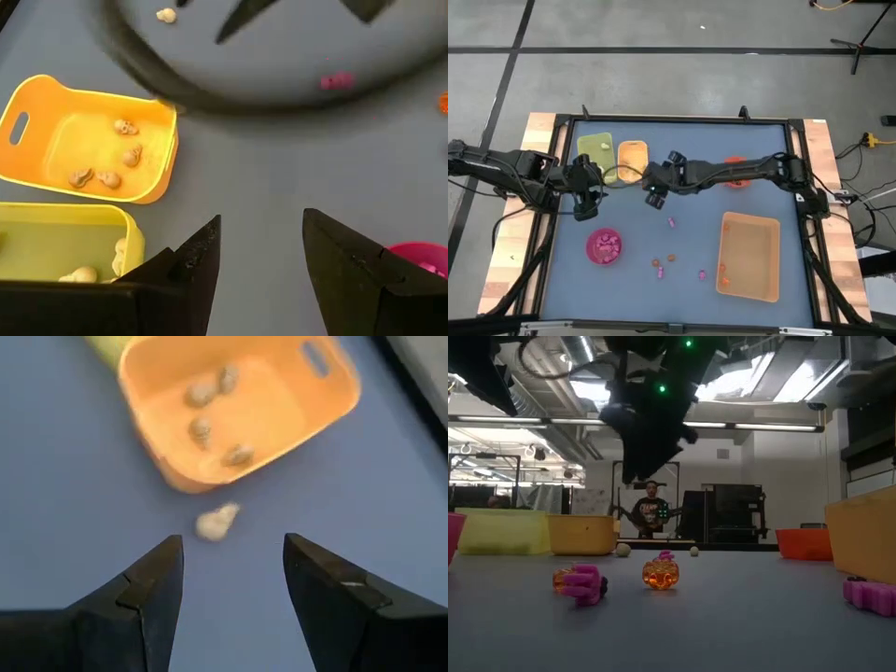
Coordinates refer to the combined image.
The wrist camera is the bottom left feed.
For the single cream-white skull @ (218, 521), the width is two centimetres.
The camera sees the single cream-white skull @ (218, 521) at a depth of twenty-one centimetres.
